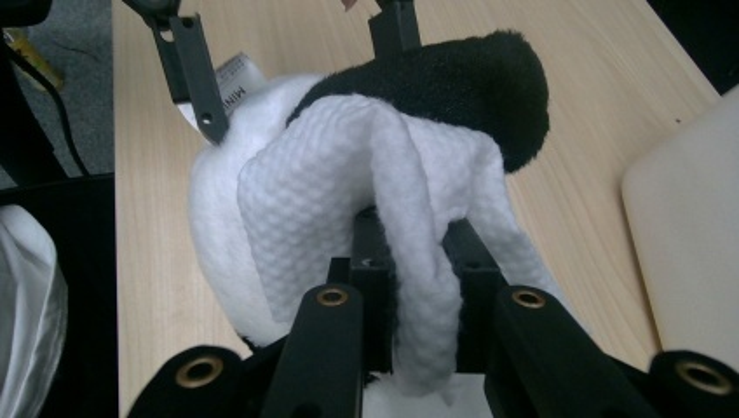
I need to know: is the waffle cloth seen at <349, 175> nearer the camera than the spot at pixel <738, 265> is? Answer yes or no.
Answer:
yes
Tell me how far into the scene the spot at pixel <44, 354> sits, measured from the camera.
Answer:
roughly 11.2 in
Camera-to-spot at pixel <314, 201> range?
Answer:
roughly 3.5 in
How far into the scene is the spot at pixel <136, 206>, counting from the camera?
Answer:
roughly 10.8 in
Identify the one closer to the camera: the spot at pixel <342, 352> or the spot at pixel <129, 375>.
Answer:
the spot at pixel <342, 352>
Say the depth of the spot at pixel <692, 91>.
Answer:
roughly 16.3 in
